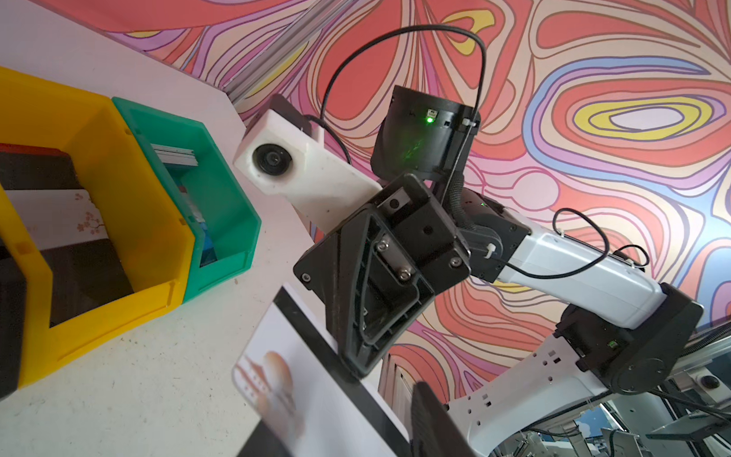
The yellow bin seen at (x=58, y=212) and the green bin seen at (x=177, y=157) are 13 cm apart.
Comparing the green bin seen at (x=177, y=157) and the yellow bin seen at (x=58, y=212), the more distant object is the green bin.
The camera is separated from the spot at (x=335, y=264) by 16 cm.
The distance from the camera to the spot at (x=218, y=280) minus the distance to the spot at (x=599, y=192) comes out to -33 cm.
